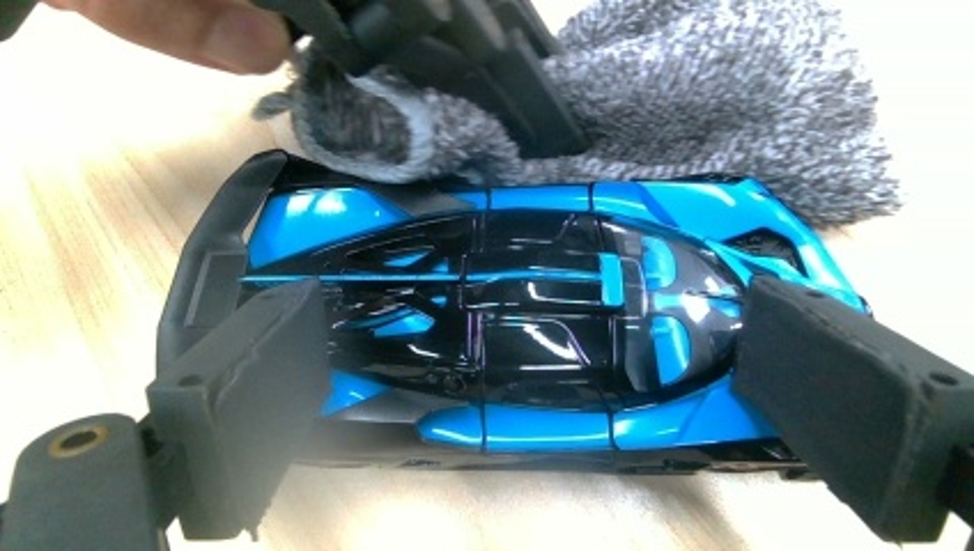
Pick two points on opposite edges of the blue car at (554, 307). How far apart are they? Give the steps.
Physical span ≈ 6.3 cm
Edges: (548, 464), (559, 184)
Span in pixels = sqrt((559 - 548)^2 + (464 - 184)^2) = 280 px
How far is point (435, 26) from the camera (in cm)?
8.0
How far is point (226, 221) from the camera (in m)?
0.11
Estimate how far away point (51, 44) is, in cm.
19.3
